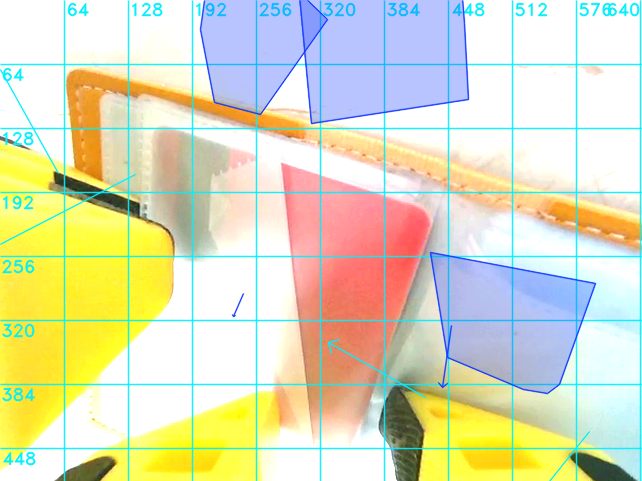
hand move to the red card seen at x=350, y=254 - Right 0.002 metres, then up 0.040 metres, then back 0.001 metres
